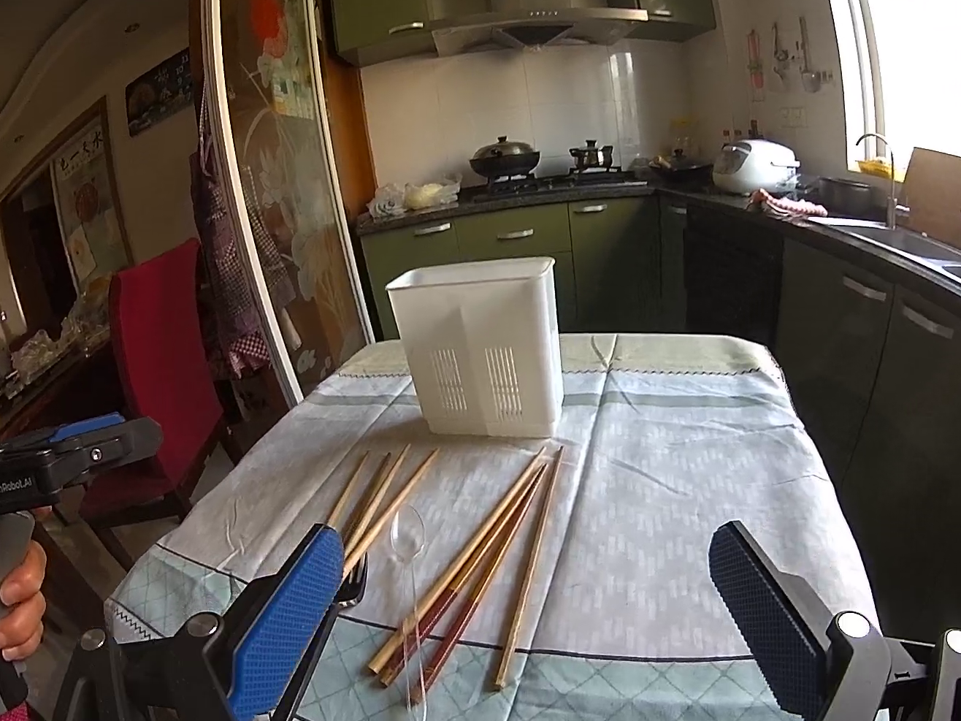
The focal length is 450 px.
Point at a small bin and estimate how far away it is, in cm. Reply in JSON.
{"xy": [477, 328], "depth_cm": 37.2}
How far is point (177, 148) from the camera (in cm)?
173.1
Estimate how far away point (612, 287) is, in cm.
192.0
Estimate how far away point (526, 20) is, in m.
1.354
